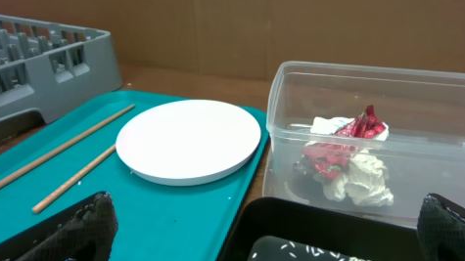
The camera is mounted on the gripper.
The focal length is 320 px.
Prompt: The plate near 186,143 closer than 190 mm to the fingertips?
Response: No.

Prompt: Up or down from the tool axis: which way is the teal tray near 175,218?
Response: Down.

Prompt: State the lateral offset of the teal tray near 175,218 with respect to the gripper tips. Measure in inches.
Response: Left by 3.6 in.

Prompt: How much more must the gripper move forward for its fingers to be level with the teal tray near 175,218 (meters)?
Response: 0.165 m.

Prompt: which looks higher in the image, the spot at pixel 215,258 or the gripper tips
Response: The gripper tips.

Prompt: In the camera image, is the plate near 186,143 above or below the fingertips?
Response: Above.

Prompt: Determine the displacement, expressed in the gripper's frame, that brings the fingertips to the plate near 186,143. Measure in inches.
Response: Left by 4.3 in, down by 6.6 in, forward by 11.4 in.

